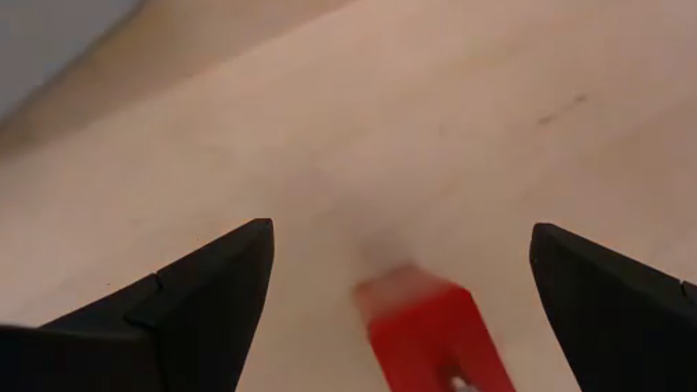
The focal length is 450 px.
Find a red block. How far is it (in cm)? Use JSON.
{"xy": [440, 341], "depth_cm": 10.9}
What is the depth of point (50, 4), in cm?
12.7
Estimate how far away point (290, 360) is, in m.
0.154
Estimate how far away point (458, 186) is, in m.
0.168
